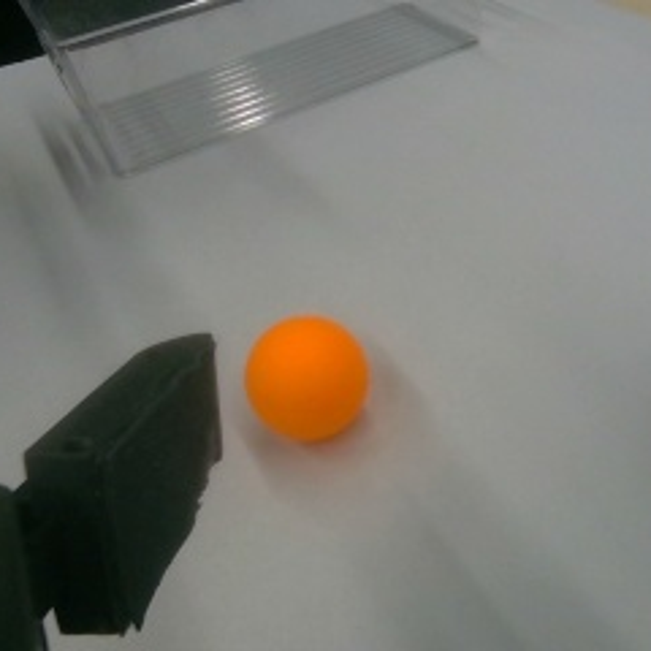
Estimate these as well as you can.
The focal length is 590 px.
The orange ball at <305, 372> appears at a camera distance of 179 millimeters.
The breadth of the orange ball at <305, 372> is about 38 millimeters.
